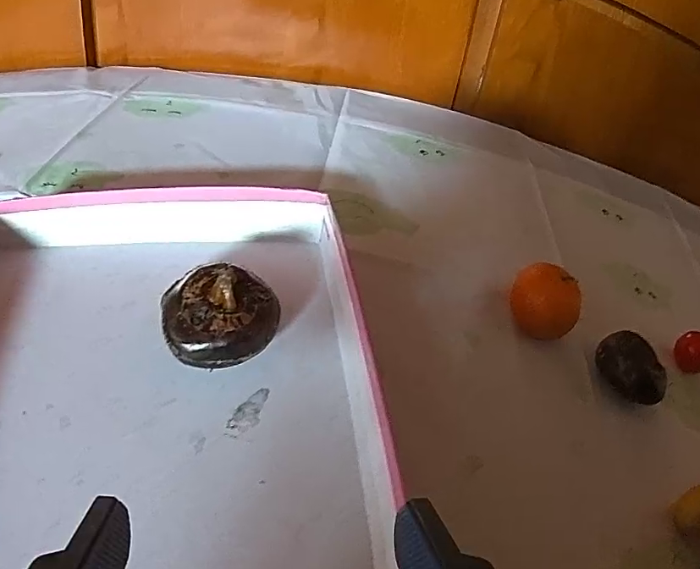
(1) For this image, determine the depth of point (168,370).
(A) 313 mm (B) 199 mm (C) 81 mm (D) 127 mm
Solution: B
(2) Looking at this photo, is point (201,179) or the dark wrinkled fruit seen at (223,316) farther from where the picture was taken?
(A) point (201,179) (B) the dark wrinkled fruit seen at (223,316)
Solution: A
(3) Work out which of point (522,61) and point (353,509) is closer to the camera.
(A) point (353,509) (B) point (522,61)
Solution: A
(4) Checking: how far is point (496,25) from my camera right now?
(A) 265 mm (B) 708 mm (C) 433 mm
Solution: C
(5) distance from camera to point (134,345)?
(A) 295 mm (B) 143 mm (C) 206 mm (D) 424 mm
Solution: C
(6) Depth reading at point (590,395)?
(A) 245 mm (B) 366 mm (C) 164 mm (D) 109 mm
Solution: A
